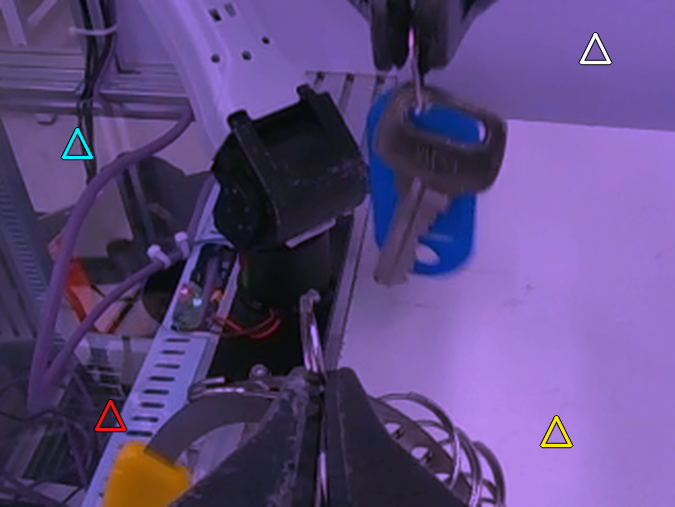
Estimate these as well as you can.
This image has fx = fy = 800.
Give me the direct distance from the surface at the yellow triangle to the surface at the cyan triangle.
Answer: 22.4 inches.
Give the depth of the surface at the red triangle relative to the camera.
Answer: 20.4 inches.
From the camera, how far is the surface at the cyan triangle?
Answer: 32.3 inches.
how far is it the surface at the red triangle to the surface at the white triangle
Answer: 21.0 inches.
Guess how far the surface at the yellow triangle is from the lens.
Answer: 18.7 inches.
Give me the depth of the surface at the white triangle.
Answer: 29.2 inches.
